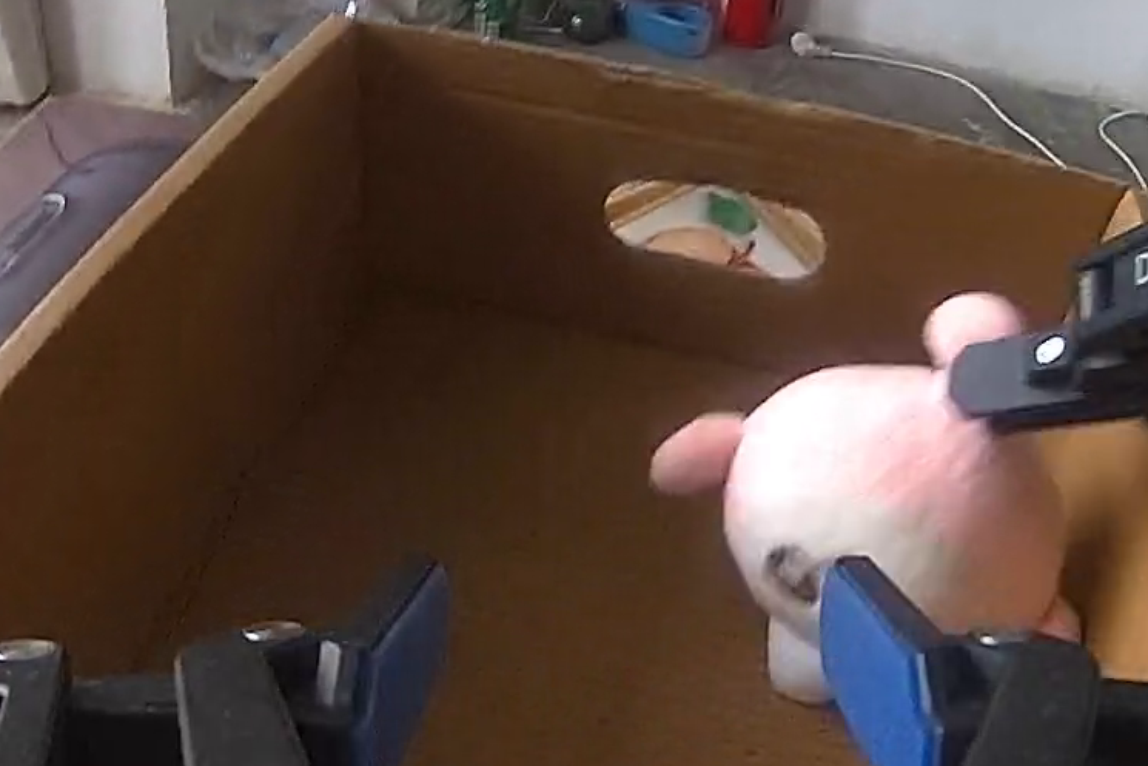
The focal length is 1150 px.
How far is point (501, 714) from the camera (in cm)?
32.7
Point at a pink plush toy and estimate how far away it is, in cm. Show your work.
Location: (857, 460)
Endpoints: (728, 541), (1043, 460)
Span in the image = sqrt((1043 - 728)^2 + (541 - 460)^2) = 325 px
Physical span: about 8.7 cm
Depth = focal length * physical span / span in the image = 1150 * 8.7 / 325 = 30.8 cm
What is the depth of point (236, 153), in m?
0.343
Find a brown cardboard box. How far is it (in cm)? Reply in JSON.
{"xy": [370, 335], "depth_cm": 45.1}
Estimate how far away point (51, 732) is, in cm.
7.9
